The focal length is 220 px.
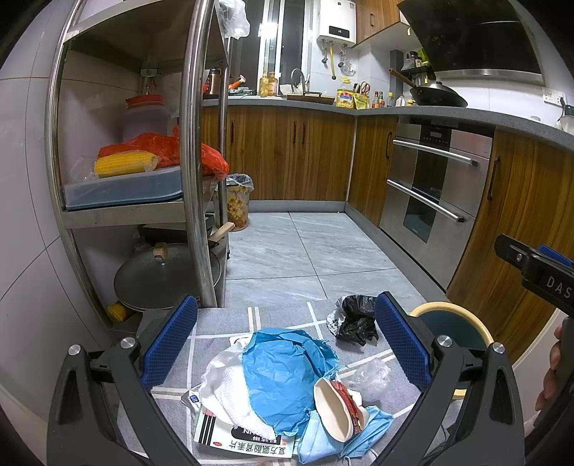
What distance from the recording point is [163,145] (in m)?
0.43

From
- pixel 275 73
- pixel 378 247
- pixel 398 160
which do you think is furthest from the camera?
pixel 275 73

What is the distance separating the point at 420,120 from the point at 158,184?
1.04 meters

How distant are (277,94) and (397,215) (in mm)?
1493

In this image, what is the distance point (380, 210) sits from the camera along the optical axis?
118.0 centimetres

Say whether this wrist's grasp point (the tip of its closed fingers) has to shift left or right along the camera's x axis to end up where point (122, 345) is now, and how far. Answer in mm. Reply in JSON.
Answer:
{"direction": "left", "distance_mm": 60}

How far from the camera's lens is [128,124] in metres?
0.51

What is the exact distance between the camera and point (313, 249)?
1163mm

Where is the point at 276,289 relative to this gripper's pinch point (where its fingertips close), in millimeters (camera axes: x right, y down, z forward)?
(-30, 182, 731)

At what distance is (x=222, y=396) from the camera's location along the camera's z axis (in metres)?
0.21

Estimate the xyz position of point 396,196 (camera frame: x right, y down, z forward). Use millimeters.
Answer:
(572, -198, 1010)

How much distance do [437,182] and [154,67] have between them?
48.39 inches

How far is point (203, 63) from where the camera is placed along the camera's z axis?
25.3 centimetres

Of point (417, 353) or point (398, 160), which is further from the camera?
point (398, 160)

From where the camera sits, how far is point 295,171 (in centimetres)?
146.6

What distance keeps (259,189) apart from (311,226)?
43.4cm

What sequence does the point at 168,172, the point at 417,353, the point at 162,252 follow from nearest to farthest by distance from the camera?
1. the point at 417,353
2. the point at 168,172
3. the point at 162,252

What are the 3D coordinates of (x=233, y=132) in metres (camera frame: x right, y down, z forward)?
(-0.330, -0.659, 1.281)

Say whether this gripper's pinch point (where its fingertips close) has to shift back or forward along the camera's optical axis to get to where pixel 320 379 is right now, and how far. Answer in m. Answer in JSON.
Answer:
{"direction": "forward", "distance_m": 0.115}

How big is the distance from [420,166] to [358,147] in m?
0.65

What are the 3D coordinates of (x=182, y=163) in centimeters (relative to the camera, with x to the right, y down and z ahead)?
(-16.3, -11.5, 31.4)

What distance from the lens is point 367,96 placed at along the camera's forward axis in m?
1.52

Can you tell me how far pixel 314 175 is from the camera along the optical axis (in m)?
1.50

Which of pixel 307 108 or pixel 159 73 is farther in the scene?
pixel 307 108

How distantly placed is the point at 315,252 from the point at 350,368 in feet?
2.71

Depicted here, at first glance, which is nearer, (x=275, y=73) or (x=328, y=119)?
(x=328, y=119)

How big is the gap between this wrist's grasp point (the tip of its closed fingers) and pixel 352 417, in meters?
0.22
